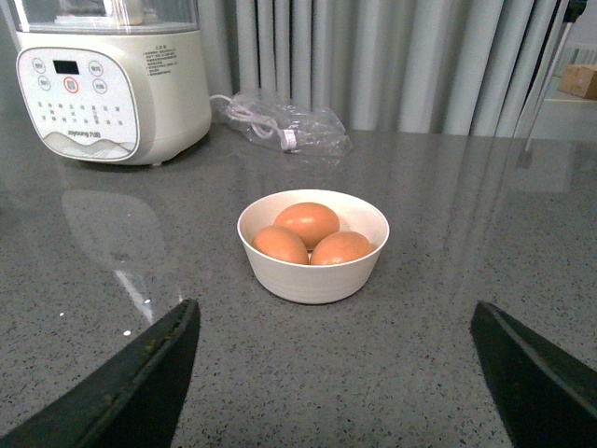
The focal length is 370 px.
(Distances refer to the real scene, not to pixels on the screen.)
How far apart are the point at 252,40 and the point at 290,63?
75 millimetres

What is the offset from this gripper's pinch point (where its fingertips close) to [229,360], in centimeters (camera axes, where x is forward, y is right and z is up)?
(13.2, -5.1, -6.1)

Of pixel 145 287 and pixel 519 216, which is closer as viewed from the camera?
pixel 145 287

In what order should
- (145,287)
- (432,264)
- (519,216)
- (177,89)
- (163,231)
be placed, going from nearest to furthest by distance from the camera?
(145,287) → (432,264) → (163,231) → (519,216) → (177,89)

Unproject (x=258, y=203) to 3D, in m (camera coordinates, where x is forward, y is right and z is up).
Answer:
(0.317, -0.034, 0.021)

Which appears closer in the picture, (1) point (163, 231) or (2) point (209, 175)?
(1) point (163, 231)

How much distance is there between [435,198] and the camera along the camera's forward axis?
0.441m

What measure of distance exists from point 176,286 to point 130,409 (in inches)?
9.36

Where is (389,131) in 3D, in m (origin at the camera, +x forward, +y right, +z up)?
(0.709, 0.173, 0.186)

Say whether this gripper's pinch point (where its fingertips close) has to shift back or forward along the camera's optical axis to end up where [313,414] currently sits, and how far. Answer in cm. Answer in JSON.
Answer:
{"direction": "forward", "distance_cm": 10.2}

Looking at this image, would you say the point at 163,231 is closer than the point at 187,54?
Yes

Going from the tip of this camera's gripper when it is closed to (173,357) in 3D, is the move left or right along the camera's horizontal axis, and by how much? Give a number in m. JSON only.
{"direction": "left", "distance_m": 0.036}

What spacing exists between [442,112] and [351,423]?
2.062 feet

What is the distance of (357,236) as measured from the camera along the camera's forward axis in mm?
280

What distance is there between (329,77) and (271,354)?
1.800 ft

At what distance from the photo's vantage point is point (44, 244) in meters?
0.345

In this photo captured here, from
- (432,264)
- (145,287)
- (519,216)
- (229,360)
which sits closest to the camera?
(229,360)

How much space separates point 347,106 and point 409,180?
0.275m

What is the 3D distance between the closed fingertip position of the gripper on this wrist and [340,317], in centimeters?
17.3

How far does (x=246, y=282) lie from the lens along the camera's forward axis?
0.300 m

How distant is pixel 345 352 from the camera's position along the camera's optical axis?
24.0cm

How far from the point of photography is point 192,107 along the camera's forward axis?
509 mm

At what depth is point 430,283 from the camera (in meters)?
0.303

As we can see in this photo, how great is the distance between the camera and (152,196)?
1.412ft

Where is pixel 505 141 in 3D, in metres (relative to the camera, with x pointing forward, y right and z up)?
(0.632, 0.353, 0.149)

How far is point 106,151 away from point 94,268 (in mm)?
207

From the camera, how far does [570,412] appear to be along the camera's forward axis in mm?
69
